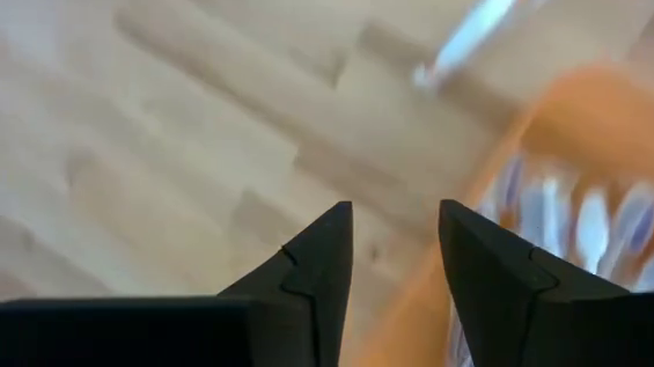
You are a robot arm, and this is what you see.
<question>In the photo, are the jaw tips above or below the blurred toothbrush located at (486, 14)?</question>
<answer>below</answer>
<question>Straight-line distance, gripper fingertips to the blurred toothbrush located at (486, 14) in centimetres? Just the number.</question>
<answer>14.3</answer>
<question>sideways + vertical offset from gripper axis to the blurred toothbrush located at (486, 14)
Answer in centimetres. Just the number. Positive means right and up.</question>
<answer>[5.3, 5.6]</answer>
